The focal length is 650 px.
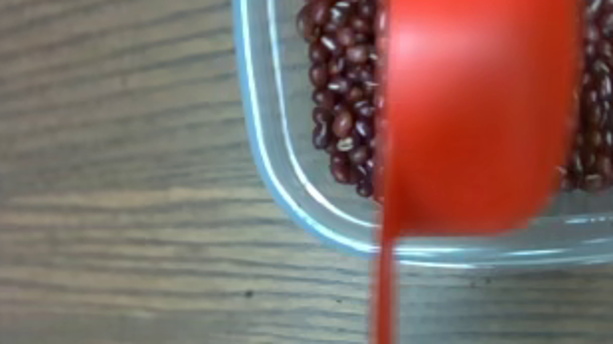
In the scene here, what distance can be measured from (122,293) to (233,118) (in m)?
0.092

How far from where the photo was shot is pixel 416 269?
0.249m

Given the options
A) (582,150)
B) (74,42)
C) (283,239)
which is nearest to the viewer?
(582,150)

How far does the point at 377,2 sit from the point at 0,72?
181 mm

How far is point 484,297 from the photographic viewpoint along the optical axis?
0.794 feet

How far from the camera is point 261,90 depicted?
18.4 centimetres

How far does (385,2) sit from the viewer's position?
7.70 inches

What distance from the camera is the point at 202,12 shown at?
26.7 centimetres

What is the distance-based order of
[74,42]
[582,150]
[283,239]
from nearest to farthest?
[582,150]
[283,239]
[74,42]

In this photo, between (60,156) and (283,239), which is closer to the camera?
(283,239)

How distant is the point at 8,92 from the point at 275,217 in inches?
5.07

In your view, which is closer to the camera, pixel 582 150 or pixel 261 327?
pixel 582 150

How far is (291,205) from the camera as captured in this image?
0.183 m

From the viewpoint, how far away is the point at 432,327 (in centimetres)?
24.9

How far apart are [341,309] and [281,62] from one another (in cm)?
11.2

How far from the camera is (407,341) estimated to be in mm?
252

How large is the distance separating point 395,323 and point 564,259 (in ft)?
0.326

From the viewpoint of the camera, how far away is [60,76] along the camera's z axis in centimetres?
28.8

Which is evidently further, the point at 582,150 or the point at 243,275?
the point at 243,275

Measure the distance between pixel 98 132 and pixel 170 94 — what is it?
3.6 cm

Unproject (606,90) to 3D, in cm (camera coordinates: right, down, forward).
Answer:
(9.4, -2.6, 19.3)

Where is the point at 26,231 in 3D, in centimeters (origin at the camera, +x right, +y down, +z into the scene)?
(-12.1, 2.7, 30.0)

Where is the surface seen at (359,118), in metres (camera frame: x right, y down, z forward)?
(0.017, -0.017, 0.205)
